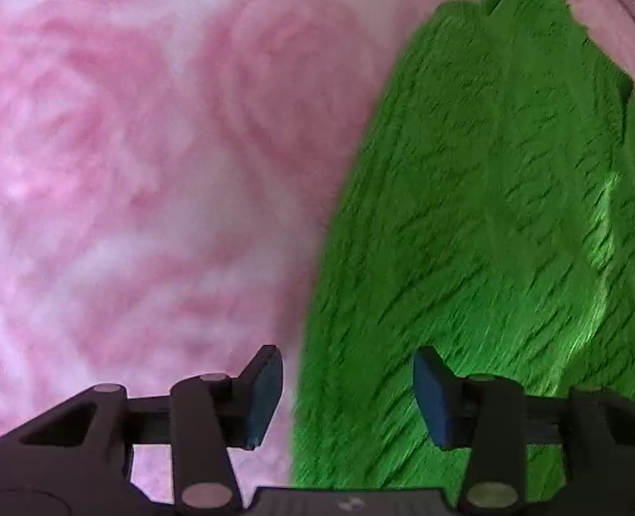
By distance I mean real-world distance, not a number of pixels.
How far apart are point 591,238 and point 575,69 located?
16.3cm

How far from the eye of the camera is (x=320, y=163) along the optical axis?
0.673ft

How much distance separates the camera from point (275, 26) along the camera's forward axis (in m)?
0.21

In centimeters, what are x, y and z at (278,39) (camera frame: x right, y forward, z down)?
(-2.0, 21.0, -10.1)

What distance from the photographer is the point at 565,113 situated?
1.039ft

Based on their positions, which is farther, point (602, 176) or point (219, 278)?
point (602, 176)

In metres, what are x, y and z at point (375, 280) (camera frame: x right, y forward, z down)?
(0.023, 0.193, 0.009)

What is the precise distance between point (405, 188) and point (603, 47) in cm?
39.6

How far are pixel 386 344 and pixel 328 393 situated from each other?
3.0 centimetres

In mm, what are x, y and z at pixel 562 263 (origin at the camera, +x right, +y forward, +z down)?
(140, 255, 4)

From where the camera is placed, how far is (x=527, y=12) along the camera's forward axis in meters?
0.33

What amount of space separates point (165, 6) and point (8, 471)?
18.8 cm

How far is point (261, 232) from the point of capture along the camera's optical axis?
18.3 cm

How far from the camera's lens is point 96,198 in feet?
0.50

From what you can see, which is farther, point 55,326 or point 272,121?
point 272,121

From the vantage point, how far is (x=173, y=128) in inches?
6.82

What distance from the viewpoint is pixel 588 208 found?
0.987ft

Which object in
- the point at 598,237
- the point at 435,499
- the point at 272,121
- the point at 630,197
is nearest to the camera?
the point at 435,499

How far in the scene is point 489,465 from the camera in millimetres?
68

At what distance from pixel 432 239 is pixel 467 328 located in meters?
0.04

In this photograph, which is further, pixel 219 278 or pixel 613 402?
pixel 219 278

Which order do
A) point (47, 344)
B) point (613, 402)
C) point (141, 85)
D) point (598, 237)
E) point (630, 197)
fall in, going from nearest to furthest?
point (613, 402) → point (47, 344) → point (141, 85) → point (598, 237) → point (630, 197)

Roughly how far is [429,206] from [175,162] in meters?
0.11
